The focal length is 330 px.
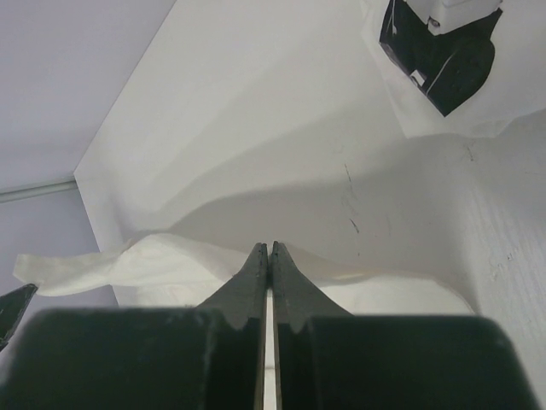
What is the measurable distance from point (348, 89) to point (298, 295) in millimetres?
198

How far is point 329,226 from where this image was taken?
0.289 metres

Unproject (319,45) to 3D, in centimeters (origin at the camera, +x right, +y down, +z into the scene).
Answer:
(3.5, -12.4, 25.2)

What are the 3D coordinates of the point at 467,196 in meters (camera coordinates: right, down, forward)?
(0.120, -0.008, 0.204)

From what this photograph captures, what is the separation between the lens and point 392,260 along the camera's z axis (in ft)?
0.831

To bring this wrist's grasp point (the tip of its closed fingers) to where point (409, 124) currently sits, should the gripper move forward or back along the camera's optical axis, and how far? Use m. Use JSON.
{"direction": "forward", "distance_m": 0.042}

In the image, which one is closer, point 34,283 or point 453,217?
point 453,217

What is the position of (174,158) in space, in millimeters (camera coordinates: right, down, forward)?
(-137, -70, 457)

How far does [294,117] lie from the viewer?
0.941 ft

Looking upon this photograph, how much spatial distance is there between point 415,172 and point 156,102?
0.366m

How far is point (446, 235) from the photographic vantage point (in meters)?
0.219

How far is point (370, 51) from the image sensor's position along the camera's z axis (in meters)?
0.205

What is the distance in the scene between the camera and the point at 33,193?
856 millimetres

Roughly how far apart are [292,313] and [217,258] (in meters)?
0.372

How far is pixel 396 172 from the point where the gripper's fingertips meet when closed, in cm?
12.9

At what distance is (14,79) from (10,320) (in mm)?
338

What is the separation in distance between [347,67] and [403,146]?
7.1cm

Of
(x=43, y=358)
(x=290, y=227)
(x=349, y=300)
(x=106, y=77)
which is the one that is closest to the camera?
(x=43, y=358)

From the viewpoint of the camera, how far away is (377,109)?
0.760ft

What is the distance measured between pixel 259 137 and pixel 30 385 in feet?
1.012

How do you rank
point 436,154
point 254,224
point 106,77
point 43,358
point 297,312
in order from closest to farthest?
point 43,358, point 297,312, point 436,154, point 254,224, point 106,77

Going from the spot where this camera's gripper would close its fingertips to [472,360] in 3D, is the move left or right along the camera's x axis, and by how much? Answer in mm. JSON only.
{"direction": "right", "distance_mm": 19}

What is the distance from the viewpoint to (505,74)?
13.4cm

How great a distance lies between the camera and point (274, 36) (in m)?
0.280

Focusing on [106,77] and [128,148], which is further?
[128,148]

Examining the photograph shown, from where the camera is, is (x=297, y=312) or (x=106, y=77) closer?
(x=297, y=312)

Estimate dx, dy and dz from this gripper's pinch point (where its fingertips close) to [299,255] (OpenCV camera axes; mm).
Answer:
(26, 27, 173)
